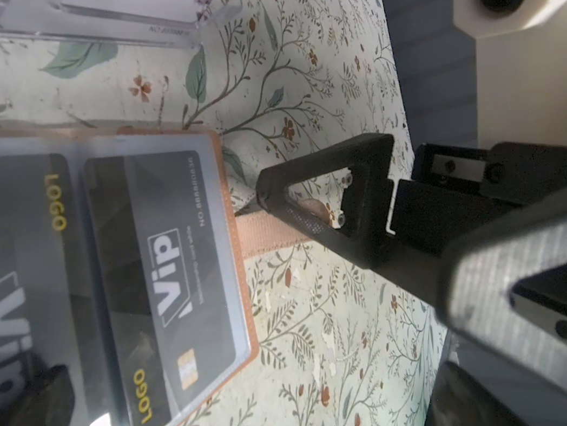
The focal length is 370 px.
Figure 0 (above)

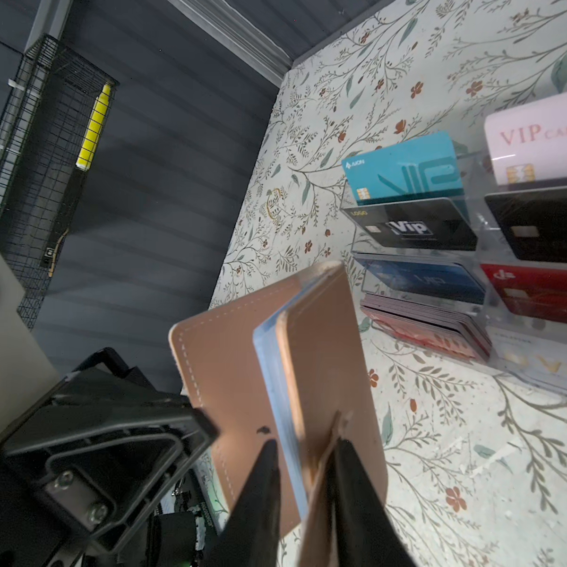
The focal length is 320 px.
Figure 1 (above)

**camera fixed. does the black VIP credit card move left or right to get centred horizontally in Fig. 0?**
right

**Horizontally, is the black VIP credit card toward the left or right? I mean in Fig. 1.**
right

